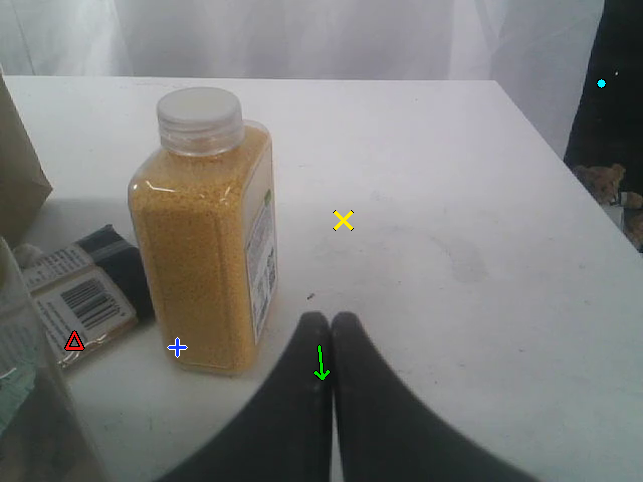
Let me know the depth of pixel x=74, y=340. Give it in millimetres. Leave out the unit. 305
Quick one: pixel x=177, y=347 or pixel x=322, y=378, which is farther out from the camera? pixel x=177, y=347
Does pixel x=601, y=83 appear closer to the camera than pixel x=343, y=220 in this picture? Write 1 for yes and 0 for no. 0
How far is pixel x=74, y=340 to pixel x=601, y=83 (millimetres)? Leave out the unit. 1405
